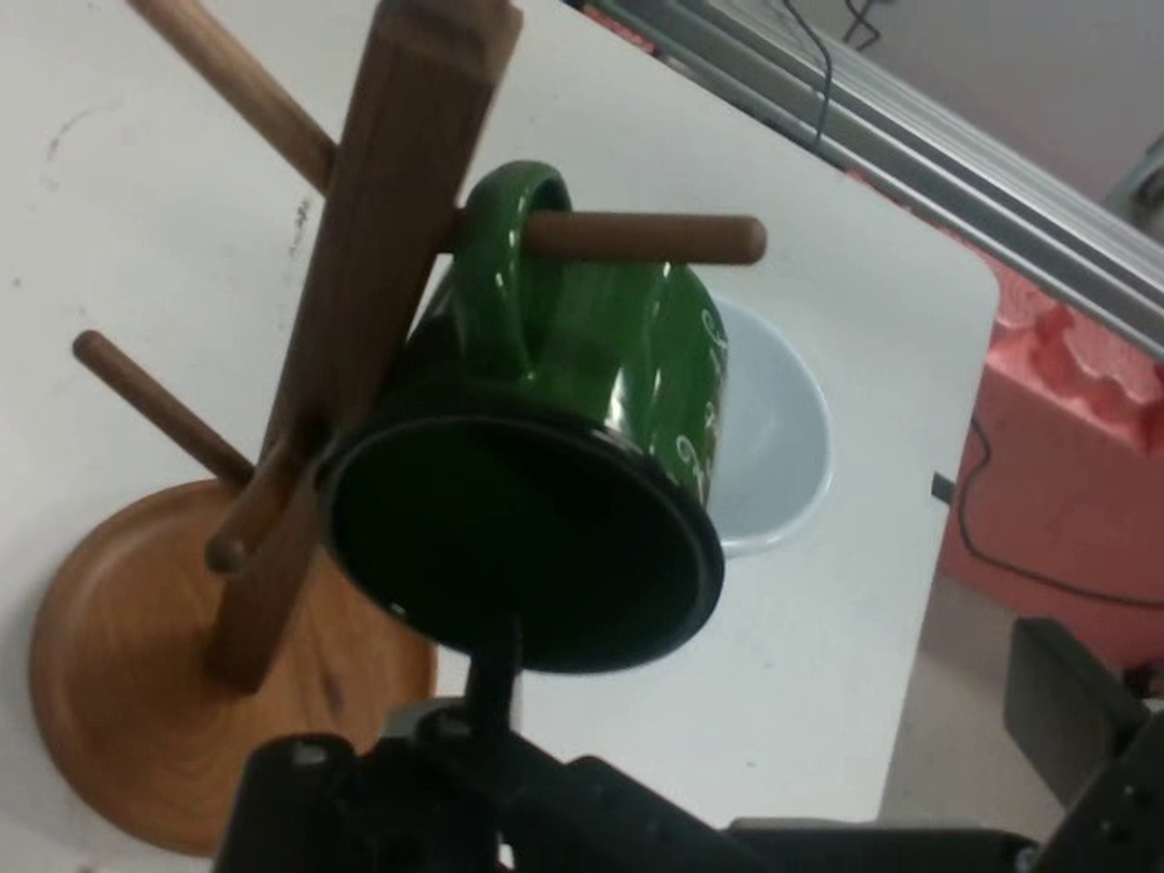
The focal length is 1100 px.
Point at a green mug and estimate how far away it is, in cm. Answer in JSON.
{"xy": [522, 481], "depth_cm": 27.5}
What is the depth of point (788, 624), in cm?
52.3
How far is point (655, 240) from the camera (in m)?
0.20
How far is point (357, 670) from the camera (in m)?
0.43
